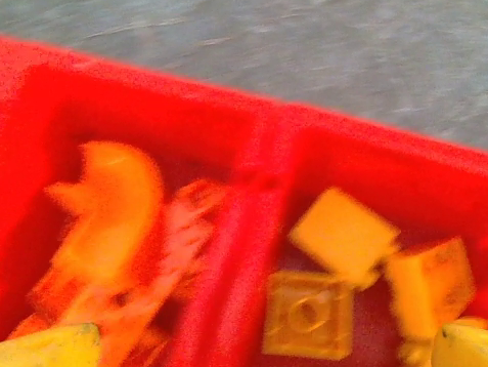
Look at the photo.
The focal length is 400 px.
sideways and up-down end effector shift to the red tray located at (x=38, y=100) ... Left: 103 millimeters, up: 31 millimeters
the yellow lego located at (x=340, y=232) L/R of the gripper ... Right
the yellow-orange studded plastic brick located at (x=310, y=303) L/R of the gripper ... Right
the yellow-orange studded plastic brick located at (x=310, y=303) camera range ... 170 millimeters
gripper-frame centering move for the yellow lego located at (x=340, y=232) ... Right: 34 millimeters, down: 25 millimeters
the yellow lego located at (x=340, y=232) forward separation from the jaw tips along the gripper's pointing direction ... 90 millimeters
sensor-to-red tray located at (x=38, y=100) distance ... 179 millimeters
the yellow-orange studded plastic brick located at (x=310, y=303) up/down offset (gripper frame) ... Down: 45 millimeters
